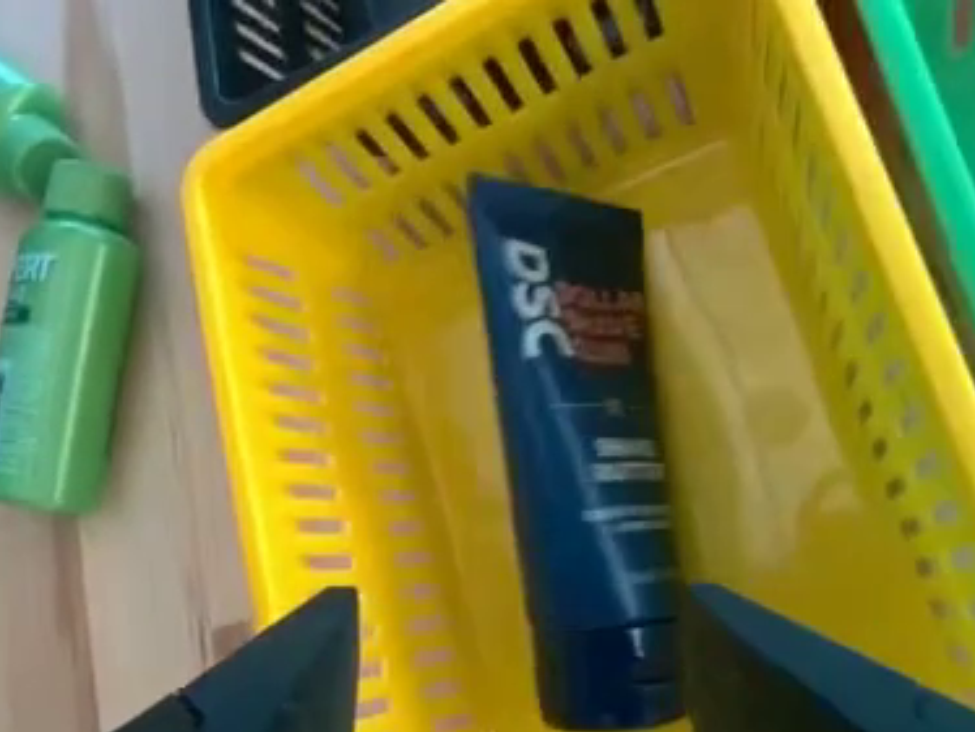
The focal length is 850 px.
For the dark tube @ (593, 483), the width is 1.2 in.
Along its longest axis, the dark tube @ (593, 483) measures 4.0 in.
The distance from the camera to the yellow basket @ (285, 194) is 6.7 in.
